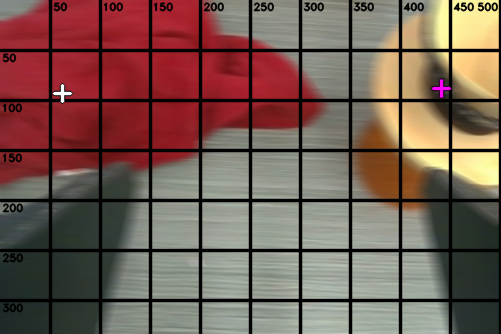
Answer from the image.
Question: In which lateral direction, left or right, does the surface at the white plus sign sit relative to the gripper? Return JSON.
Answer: {"result": "left"}

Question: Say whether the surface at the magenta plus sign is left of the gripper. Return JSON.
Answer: {"result": false}

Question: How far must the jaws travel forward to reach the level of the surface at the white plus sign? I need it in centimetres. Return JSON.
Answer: {"result_cm": 16.7}

